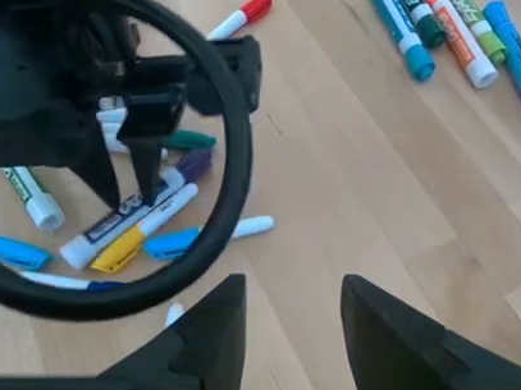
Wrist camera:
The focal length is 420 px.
Does the dark green marker at (429, 27) lie left or right of the jaws?
right
Does the light blue cap at (417, 56) lie left or right of the jaws?
right
Compute the distance along the gripper's forward axis from the finger tips to the light blue cap at (417, 56). (Unit: cm)
27.5
After going 20 centimeters forward, am I still short of the dark green marker at (429, 27)? (yes/no)
Yes.
What vertical offset, in the gripper frame, lies between the dark green marker at (429, 27) and the gripper's approach axis? (Unit: cm) Count down as positive.
-9.4
